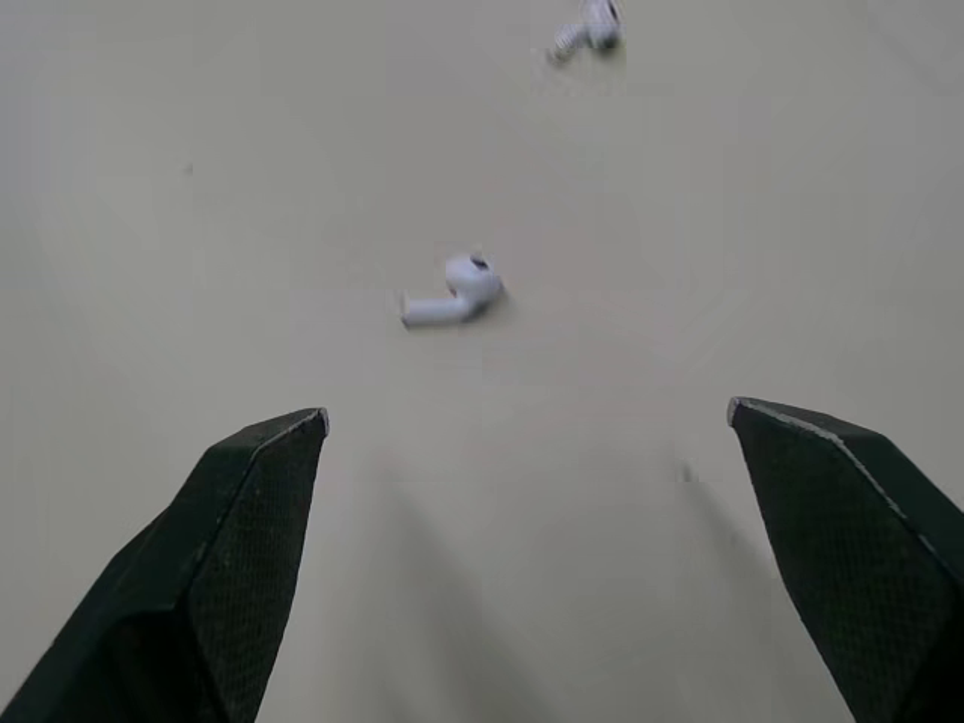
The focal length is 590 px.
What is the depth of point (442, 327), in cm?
17.2
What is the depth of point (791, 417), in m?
0.086
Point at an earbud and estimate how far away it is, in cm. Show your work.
Location: (473, 282)
Edge pixels: (424, 324), (487, 266)
Size in the image = √((487 − 424)² + (324 − 266)²) = 86 px
Real size ≈ 2.5 cm
Distance = focal length × real size ÷ size in the image = 590 × 2.5 ÷ 86 = 17.2 cm
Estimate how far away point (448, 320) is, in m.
0.172
